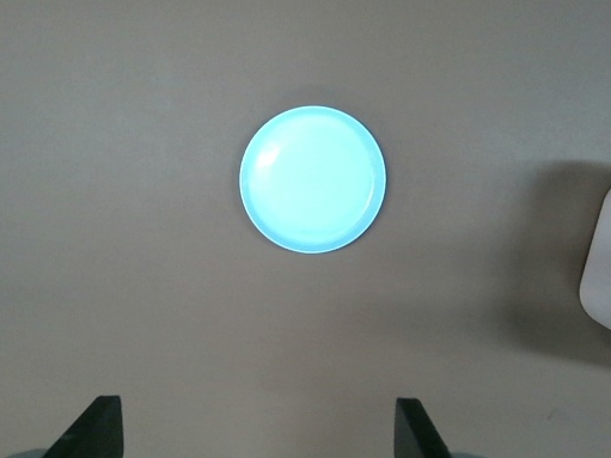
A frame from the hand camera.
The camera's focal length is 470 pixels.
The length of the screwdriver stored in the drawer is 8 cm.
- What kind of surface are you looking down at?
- A plain, smooth grey-brown surface
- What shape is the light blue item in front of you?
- It is round.
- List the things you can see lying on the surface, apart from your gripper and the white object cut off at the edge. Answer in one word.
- Plate
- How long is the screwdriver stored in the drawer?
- 8 cm
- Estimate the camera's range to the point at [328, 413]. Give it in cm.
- approx. 64.1 cm
